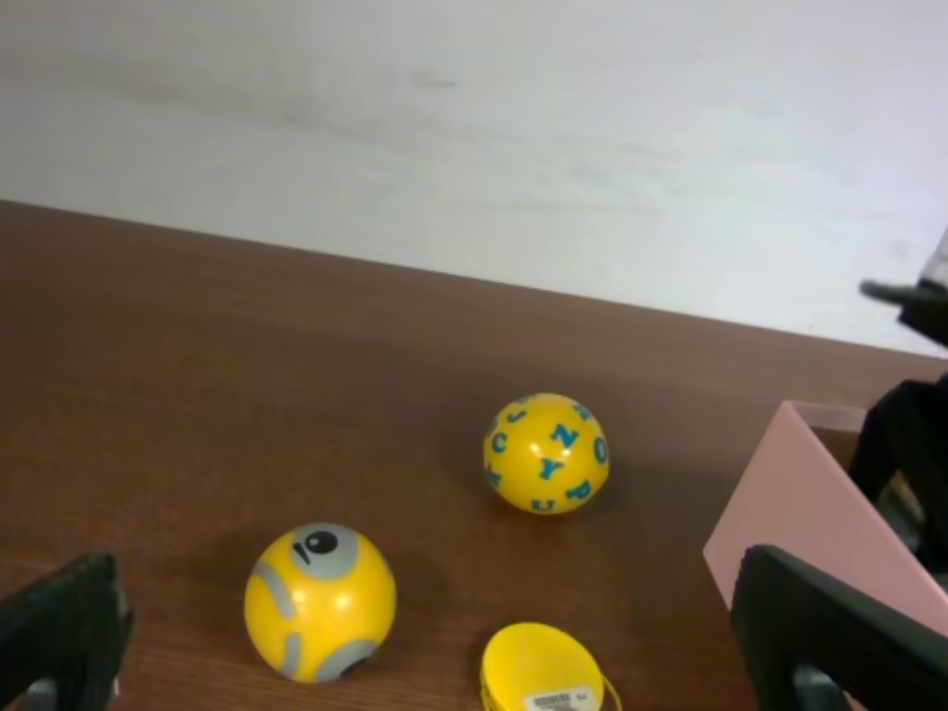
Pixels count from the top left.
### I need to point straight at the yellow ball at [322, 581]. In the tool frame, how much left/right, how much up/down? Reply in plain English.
Move 40 millimetres to the left and 100 millimetres down.

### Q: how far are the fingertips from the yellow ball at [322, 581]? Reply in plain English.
I estimate 146 millimetres.

